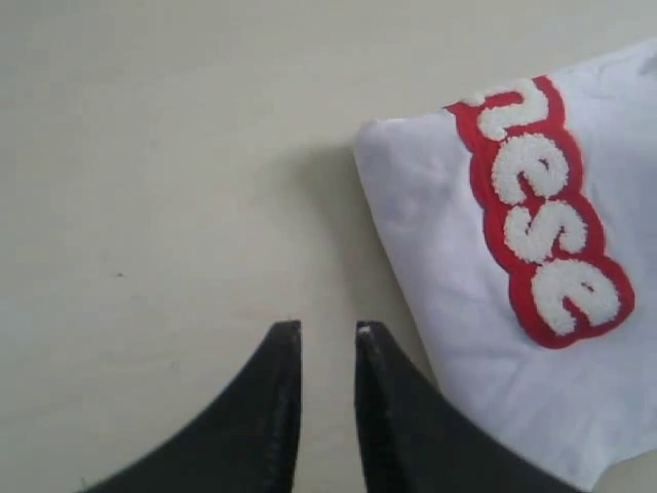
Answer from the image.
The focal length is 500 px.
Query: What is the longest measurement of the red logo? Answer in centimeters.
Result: That's around 14.4 centimetres.
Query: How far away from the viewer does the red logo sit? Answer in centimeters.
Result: 27.3 centimetres from the camera.
